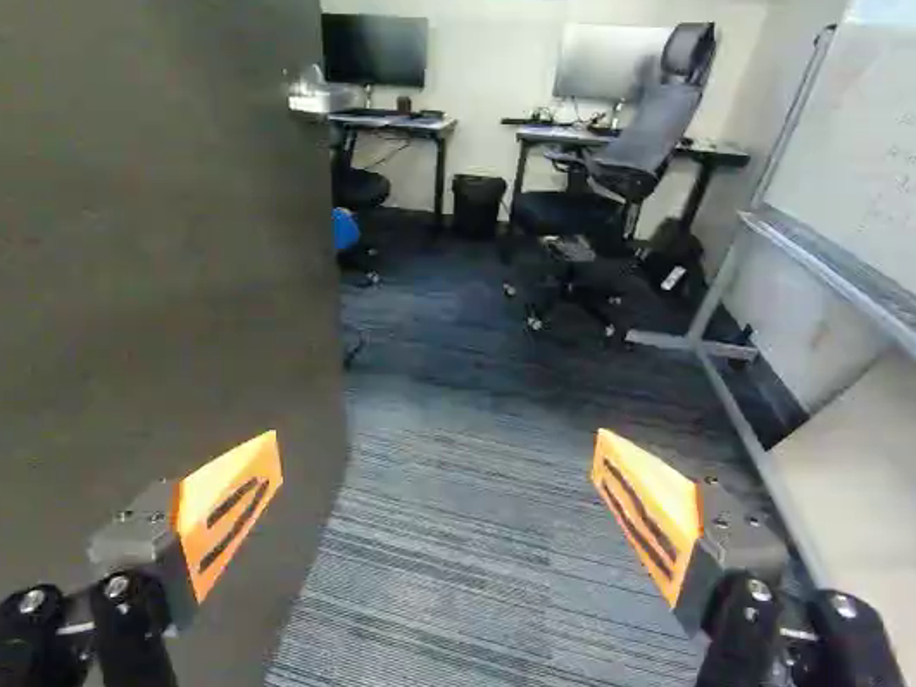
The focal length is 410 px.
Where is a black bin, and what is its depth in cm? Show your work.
Position in the image: (475, 207)
Edges: (454, 207), (499, 207)
Apparent size = 499 - 454 = 45 px
Real size ≈ 31.6 cm
Distance = focal length * real size / apparent size = 410 * 31.6 / 45 = 287.9 cm
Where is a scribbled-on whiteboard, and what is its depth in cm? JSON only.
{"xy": [887, 144], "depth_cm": 95.2}
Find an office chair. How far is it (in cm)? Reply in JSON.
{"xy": [659, 125], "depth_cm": 166.2}
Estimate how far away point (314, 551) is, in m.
1.04
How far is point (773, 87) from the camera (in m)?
2.01
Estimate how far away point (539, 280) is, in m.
2.45
